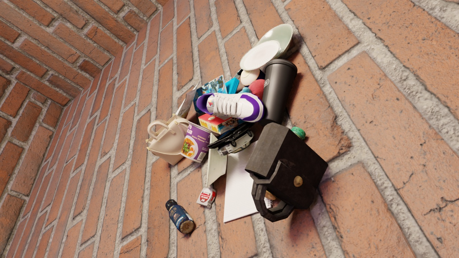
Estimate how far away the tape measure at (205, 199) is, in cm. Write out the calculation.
Opposite edges: (211, 187), (203, 205)
Real size across the line of sight ≈ 6.5 cm
Size in pixels = √((211 - 203)² + (205 - 187)²) = 20 px
Focal length ≈ 330 px
Depth = focal length × real size / size in pixels = 330 × 6.5 / 20 = 107.2 cm
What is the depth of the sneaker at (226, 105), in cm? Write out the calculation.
Opposite edges: (197, 98), (264, 111)
Real size across the line of sight ≈ 21.2 cm
Size in pixels = √((264 - 197)² + (111 - 98)²) = 68 px
Depth = focal length × real size / size in pixels = 330 × 21.2 / 68 = 102.9 cm
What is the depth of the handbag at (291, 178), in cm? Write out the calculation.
Opposite edges: (300, 138), (263, 217)
Real size across the line of sight ≈ 20.5 cm
Size in pixels = √((300 - 263)² + (217 - 138)²) = 87 px
Depth = focal length × real size / size in pixels = 330 × 20.5 / 87 = 77.8 cm
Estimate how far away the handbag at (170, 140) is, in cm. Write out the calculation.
Opposite edges: (174, 114), (174, 165)
Real size across the line of sight ≈ 19.6 cm
Size in pixels = 165 - 114 = 51 px
Depth = focal length × real size / size in pixels = 330 × 19.6 / 51 = 126.8 cm
